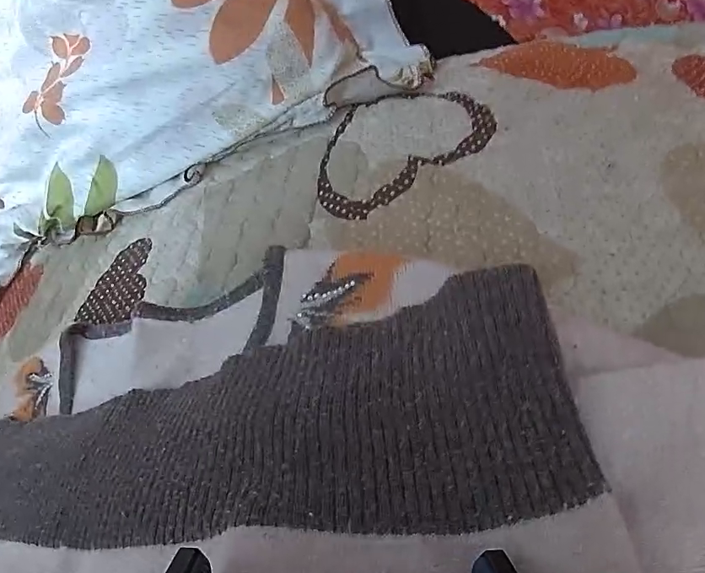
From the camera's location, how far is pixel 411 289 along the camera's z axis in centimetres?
18.2

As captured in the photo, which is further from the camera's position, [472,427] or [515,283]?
[515,283]

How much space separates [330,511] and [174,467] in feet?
0.214

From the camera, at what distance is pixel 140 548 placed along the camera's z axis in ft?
0.467

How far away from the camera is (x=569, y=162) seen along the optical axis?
21.7 cm

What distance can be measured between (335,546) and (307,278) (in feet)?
0.384

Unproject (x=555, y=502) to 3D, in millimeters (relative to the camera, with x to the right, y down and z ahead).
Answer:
(49, 49, 108)

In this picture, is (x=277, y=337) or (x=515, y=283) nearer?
(x=515, y=283)

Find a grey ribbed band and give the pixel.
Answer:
(265, 449)

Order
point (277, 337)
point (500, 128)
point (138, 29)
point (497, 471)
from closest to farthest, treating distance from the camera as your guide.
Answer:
point (497, 471) < point (277, 337) < point (500, 128) < point (138, 29)

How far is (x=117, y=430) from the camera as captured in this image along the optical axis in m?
0.194

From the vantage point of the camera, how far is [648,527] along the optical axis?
98 millimetres

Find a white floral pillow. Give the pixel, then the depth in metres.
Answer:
[147,35], 0.305 metres

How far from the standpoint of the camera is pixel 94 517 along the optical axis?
162 mm

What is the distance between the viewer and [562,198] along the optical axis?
204mm

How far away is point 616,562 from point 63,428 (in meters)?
0.239

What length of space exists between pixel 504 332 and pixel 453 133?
151 mm

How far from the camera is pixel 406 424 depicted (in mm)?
138

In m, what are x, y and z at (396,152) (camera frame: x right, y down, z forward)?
(0.023, -0.072, 0.271)
